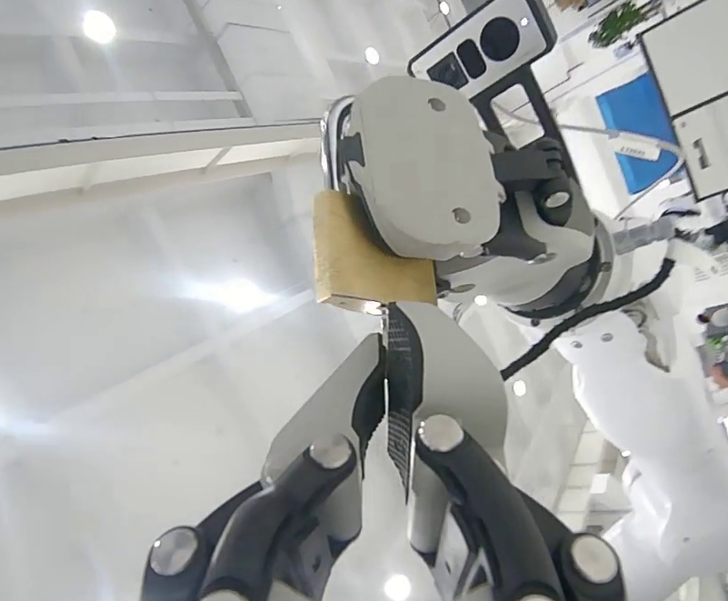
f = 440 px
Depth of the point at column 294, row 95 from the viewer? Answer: Somewhere near 197.3 in.
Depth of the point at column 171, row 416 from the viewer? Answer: Somewhere near 136.3 in.
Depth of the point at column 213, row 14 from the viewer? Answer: Somewhere near 180.8 in.
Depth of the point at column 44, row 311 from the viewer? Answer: Somewhere near 124.6 in.
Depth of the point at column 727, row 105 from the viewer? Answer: Somewhere near 60.5 in.
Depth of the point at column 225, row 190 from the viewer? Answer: Somewhere near 170.2 in.
